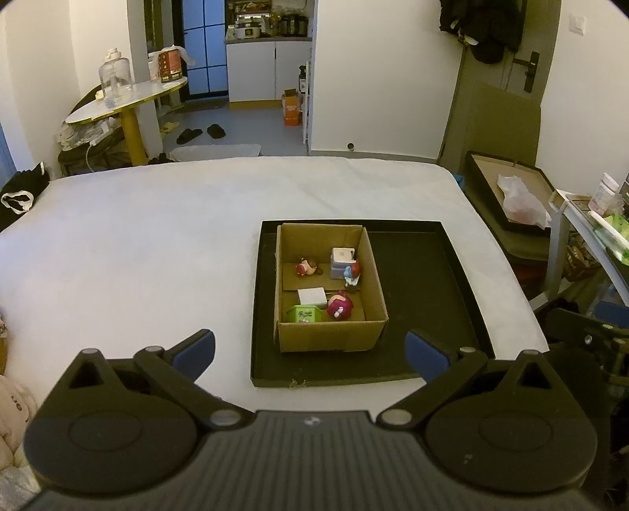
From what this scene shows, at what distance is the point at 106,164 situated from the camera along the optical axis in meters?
1.233

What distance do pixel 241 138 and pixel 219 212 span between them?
1.615 m

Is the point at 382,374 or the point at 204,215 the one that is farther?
the point at 204,215

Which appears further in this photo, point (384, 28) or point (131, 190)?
point (384, 28)

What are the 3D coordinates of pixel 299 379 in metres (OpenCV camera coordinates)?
(-0.016, 0.171, 0.406)

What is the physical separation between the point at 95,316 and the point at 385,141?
1818 millimetres

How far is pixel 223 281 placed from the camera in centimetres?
53.5

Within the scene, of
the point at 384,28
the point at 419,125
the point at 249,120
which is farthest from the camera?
the point at 249,120

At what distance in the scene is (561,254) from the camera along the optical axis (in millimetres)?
538

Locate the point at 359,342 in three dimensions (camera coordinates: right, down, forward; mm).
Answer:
(69, 115, 407)

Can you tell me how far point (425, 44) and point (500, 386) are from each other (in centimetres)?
185.8

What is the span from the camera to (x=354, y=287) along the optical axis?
1.677 feet

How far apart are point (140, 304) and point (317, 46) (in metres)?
1.546

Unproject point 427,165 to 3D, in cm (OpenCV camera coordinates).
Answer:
(39.7, -32.8, 90.2)

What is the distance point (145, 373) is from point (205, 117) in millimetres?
2879

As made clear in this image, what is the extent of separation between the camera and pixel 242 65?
2242 millimetres

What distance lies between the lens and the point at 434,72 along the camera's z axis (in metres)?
1.384

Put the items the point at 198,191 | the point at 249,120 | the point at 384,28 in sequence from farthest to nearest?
the point at 249,120
the point at 384,28
the point at 198,191

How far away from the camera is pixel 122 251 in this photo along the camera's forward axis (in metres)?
0.577

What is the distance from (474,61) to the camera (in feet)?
3.864

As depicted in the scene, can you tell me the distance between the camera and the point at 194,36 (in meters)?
2.285

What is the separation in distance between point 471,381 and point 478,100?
1.072m

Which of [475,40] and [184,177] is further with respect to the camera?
[475,40]
